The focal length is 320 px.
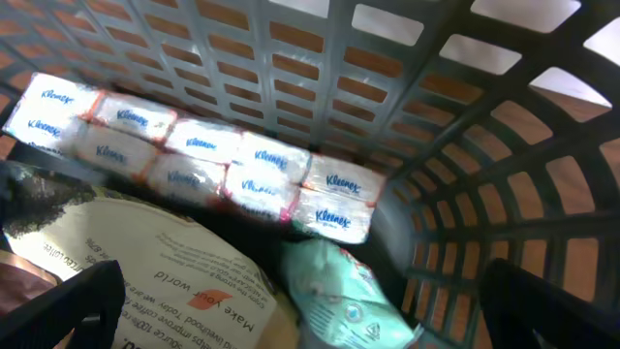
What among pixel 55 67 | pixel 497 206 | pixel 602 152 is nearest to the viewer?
pixel 602 152

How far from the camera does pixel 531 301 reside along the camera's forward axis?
0.074m

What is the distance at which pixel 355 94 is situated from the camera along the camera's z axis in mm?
153

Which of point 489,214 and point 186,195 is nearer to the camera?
point 489,214

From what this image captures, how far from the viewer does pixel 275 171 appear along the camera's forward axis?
21.9cm

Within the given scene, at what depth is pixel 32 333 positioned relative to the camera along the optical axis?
0.198 feet

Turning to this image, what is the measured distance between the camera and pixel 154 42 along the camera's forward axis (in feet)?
0.567

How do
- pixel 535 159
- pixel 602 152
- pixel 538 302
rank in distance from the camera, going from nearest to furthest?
pixel 538 302, pixel 602 152, pixel 535 159

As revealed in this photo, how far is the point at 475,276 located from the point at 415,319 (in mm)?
60

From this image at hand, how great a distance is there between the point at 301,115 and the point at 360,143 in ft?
0.135

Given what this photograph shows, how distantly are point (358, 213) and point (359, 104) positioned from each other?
83 millimetres

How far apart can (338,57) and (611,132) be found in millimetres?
103

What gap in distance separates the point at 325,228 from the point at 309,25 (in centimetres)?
13.1

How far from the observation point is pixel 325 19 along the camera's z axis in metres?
0.117

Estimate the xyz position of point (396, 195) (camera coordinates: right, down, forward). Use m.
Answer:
(0.070, 0.018, 0.247)

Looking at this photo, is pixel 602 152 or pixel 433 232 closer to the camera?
pixel 602 152

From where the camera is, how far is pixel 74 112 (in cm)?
21.9

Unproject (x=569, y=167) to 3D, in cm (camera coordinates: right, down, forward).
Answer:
(10.7, -0.2, 12.7)

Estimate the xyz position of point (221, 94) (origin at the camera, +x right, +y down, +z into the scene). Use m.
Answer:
(-0.055, -0.051, 0.202)

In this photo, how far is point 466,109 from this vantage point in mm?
135

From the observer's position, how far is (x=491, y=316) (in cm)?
9.0

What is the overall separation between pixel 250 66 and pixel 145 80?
0.348 ft

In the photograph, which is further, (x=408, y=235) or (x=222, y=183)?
(x=408, y=235)
